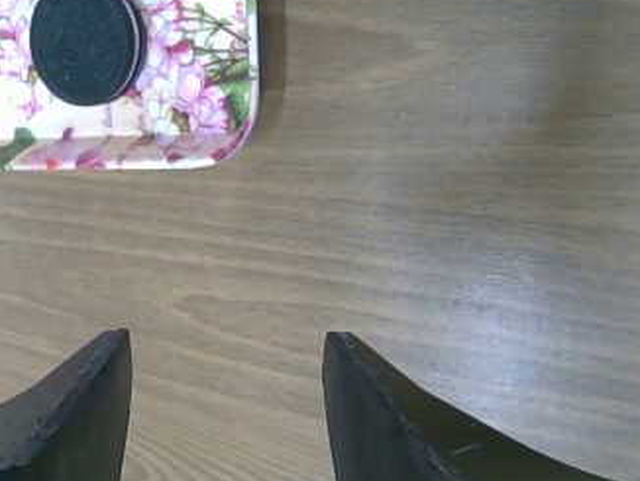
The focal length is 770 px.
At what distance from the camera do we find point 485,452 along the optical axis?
8.6 centimetres

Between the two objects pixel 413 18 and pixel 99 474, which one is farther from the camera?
pixel 413 18

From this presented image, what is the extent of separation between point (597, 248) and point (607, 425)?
0.175ft

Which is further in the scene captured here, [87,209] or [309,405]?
[87,209]

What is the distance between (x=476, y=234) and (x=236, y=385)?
0.349 feet

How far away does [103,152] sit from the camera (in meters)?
0.275

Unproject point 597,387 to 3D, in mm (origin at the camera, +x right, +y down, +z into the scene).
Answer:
(81, 43, 237)

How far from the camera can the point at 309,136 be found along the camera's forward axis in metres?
0.256

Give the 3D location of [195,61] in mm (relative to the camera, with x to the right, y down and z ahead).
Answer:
(-44, -62, 264)

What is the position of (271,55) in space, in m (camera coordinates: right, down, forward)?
(-0.016, -0.062, 0.255)

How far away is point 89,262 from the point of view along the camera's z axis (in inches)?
11.95

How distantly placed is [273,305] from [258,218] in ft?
0.103

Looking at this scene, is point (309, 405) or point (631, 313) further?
point (309, 405)

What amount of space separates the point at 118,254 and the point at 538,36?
17.0cm

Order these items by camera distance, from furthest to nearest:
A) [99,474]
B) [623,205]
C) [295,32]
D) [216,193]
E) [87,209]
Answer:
[87,209] → [216,193] → [295,32] → [623,205] → [99,474]

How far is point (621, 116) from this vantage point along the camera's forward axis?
220 millimetres

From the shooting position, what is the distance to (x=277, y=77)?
0.256 m

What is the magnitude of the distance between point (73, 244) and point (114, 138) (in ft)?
0.171

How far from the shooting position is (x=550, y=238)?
234 millimetres

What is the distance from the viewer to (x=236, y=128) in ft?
0.857

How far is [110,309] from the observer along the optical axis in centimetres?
30.4

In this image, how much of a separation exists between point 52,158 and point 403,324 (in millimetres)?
144

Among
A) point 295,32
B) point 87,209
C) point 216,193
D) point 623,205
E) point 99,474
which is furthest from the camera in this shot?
point 87,209
